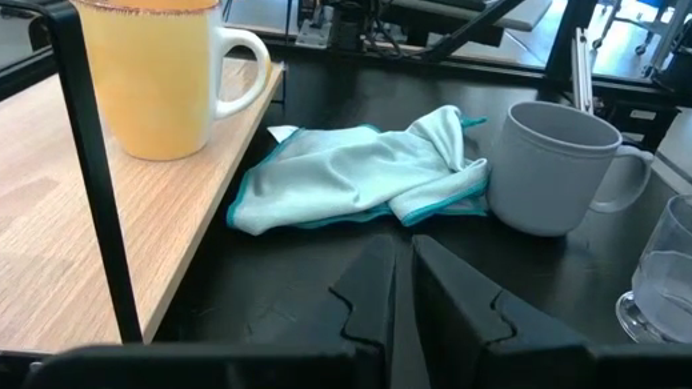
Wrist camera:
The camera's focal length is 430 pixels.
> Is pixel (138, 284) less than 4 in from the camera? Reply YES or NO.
NO.
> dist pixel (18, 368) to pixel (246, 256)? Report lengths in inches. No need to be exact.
6 in.
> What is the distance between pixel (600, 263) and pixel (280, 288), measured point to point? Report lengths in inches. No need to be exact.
10 in.
